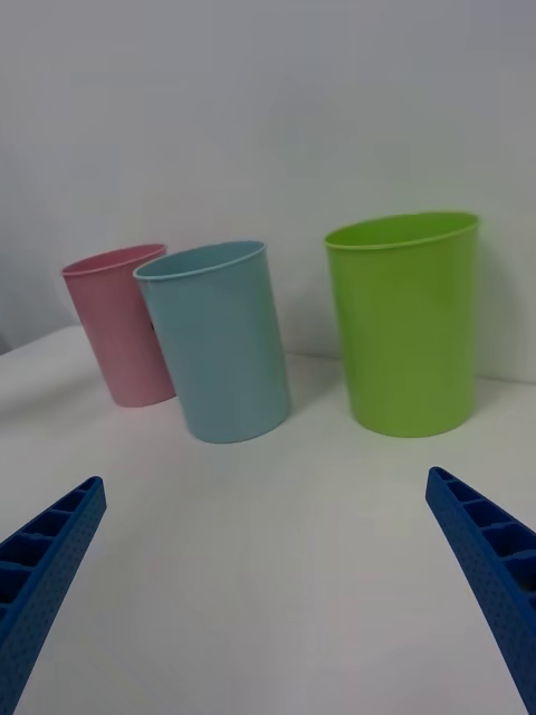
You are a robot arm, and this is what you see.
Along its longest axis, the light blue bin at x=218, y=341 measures 26.7 centimeters.
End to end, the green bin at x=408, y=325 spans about 25.0 centimeters.
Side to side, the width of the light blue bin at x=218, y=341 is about 14.1 centimeters.
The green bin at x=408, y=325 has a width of 13.3 centimeters.
